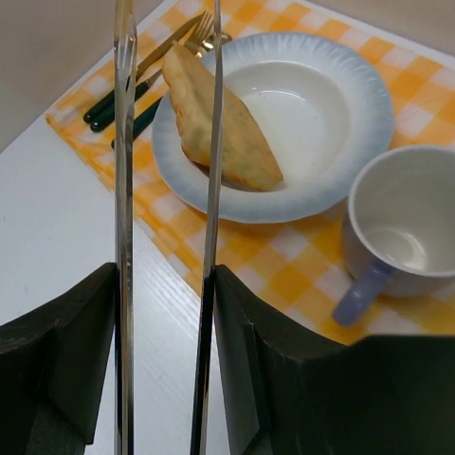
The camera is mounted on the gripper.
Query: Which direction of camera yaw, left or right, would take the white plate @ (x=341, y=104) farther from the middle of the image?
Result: left
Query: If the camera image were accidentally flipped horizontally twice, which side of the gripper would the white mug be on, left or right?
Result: right
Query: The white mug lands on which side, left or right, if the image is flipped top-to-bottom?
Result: right
